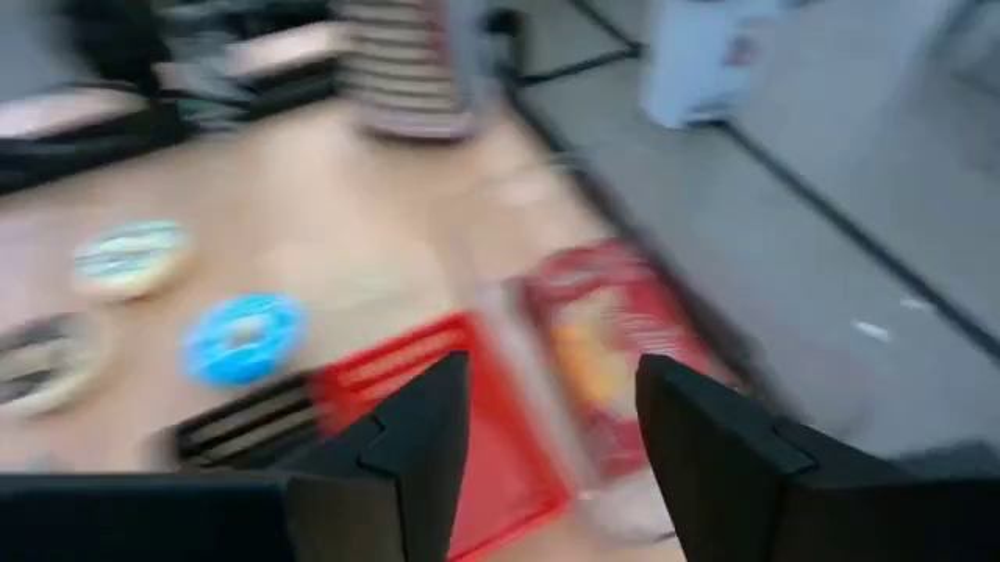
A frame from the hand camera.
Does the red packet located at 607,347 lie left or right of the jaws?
Right
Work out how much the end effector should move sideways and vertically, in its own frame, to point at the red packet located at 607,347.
64 millimeters right / 112 millimeters down
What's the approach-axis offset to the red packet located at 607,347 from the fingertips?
224 millimeters
